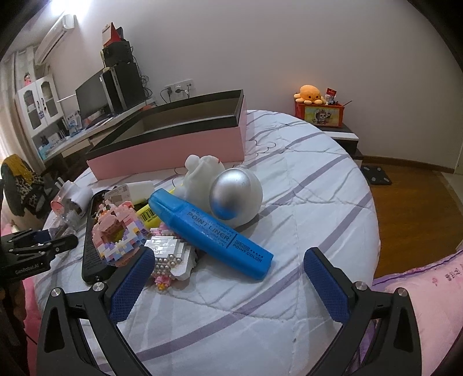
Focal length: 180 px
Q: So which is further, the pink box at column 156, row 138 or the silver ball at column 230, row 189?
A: the pink box
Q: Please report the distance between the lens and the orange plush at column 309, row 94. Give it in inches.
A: around 35.3 in
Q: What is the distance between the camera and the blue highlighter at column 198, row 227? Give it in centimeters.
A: around 11.8 cm
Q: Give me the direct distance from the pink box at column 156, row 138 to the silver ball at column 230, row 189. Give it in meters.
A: around 0.148 m
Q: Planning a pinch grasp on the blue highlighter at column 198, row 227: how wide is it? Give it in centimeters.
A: around 2.4 cm
